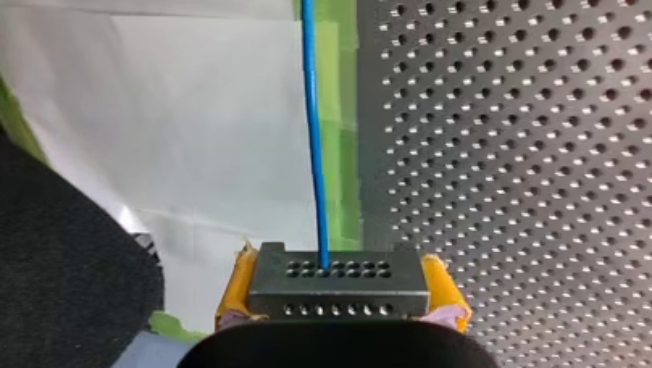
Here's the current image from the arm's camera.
The range from the camera to the spot at pixel x=494, y=105 is 36cm.
The range from the camera to the spot at pixel x=551, y=267 is 41cm.
The range from the camera to the spot at pixel x=125, y=131 is 53cm.
